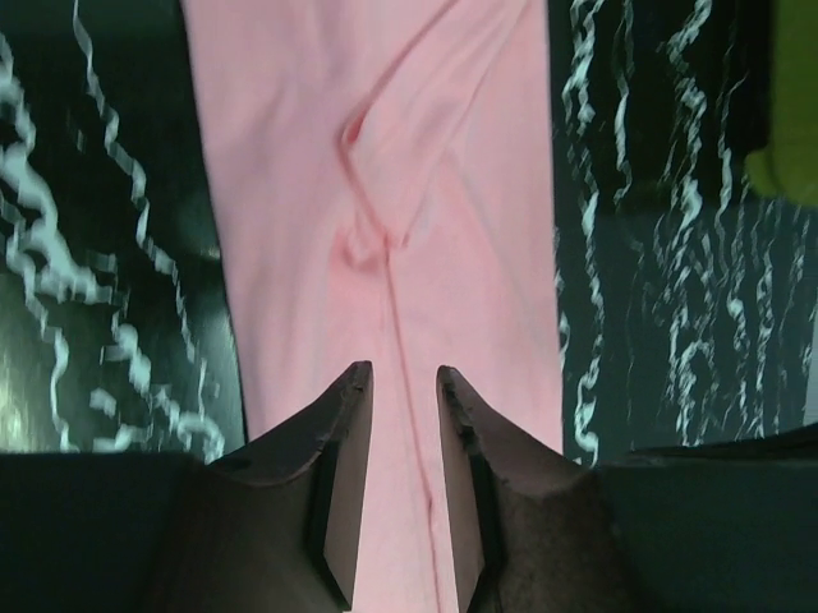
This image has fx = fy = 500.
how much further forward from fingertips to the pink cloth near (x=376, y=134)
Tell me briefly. Estimated 6.0 inches.
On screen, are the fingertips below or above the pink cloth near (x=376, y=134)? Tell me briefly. The fingertips appear below the pink cloth near (x=376, y=134) in the picture.
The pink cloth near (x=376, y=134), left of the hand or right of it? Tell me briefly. Left, judging by the image.
